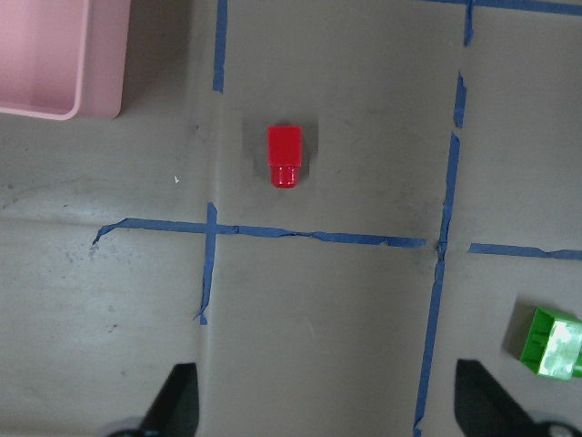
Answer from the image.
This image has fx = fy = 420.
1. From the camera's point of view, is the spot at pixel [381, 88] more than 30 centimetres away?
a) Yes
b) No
a) Yes
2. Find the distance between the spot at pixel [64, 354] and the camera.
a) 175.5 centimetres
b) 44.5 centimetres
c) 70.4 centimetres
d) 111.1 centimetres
b) 44.5 centimetres
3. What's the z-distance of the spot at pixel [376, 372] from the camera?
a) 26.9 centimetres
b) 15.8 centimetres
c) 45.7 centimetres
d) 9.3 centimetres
c) 45.7 centimetres
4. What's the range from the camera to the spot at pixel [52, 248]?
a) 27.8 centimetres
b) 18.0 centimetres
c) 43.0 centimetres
c) 43.0 centimetres
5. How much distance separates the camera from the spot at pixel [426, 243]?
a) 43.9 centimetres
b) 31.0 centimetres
a) 43.9 centimetres
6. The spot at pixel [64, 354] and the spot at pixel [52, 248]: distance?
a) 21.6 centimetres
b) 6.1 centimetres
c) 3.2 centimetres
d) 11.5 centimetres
d) 11.5 centimetres
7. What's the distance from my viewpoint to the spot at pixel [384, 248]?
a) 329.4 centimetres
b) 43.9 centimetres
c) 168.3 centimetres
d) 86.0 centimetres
b) 43.9 centimetres
